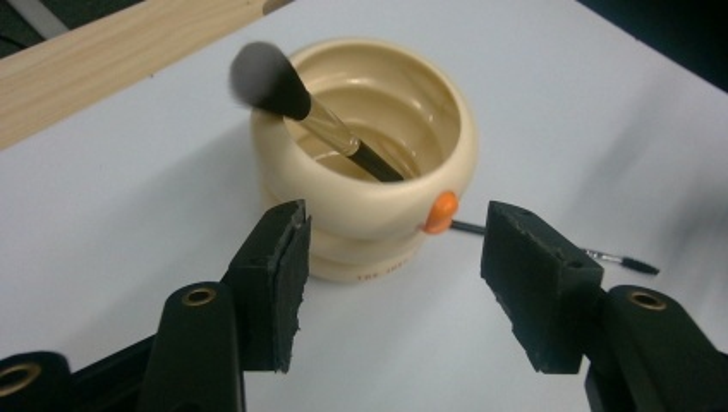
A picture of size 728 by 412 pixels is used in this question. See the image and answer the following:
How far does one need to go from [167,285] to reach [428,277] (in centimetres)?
14.9

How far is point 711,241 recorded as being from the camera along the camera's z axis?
0.28 metres

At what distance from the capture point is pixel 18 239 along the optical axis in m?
0.20

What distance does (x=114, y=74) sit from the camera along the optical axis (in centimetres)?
28.9

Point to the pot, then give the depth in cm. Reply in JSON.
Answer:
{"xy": [366, 206], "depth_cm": 13.6}

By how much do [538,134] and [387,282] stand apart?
0.587ft

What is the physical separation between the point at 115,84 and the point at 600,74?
1.372 ft

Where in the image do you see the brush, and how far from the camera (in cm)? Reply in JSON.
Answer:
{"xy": [266, 83], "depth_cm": 11.3}

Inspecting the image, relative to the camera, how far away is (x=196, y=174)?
9.18 inches

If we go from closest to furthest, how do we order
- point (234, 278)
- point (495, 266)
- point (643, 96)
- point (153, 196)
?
1. point (234, 278)
2. point (495, 266)
3. point (153, 196)
4. point (643, 96)

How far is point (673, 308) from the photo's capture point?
6.4cm

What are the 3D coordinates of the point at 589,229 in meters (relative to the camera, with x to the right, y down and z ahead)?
(0.163, 0.017, 0.264)

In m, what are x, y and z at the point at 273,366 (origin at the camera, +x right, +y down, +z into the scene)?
(-0.017, 0.032, 0.073)

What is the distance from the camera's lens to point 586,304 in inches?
2.80

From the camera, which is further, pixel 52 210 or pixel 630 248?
pixel 630 248

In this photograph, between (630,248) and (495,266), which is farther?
(630,248)

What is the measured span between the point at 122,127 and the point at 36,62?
0.384ft

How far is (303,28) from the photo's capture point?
0.31 metres

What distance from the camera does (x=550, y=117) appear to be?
1.012 ft
